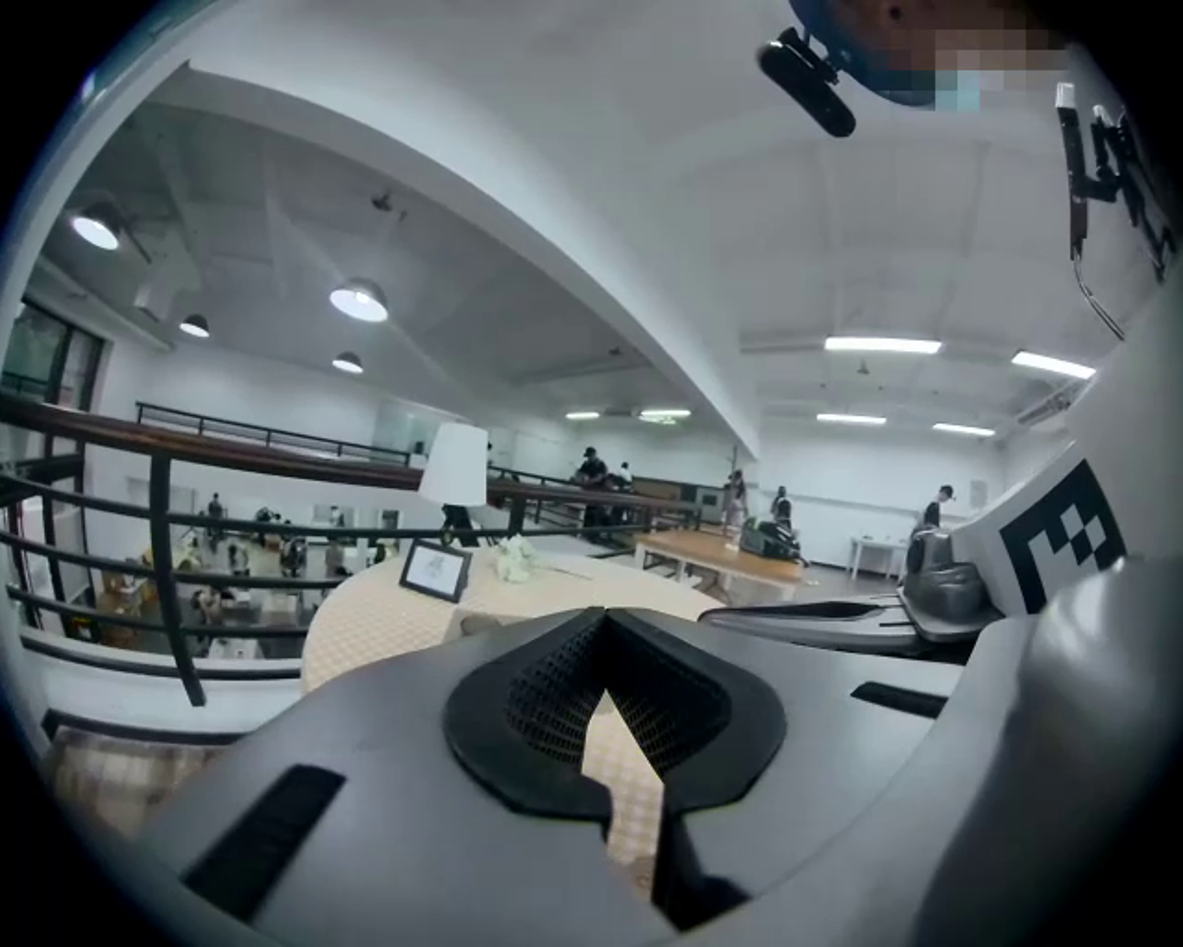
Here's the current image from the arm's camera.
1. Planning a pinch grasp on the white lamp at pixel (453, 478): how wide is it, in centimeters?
roughly 12.3 cm
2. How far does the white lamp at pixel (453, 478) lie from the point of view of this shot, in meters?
0.544 m from the camera.
